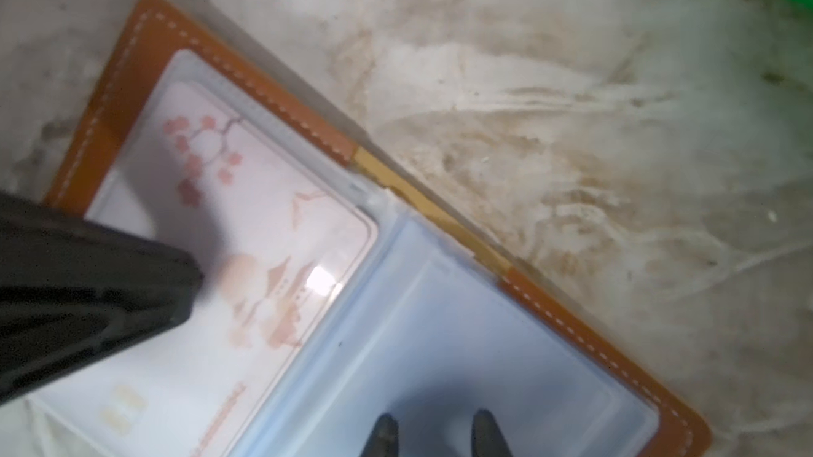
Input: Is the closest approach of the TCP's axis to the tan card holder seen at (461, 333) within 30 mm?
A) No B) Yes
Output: B) Yes
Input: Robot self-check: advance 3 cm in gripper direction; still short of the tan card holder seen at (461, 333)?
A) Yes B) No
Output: B) No
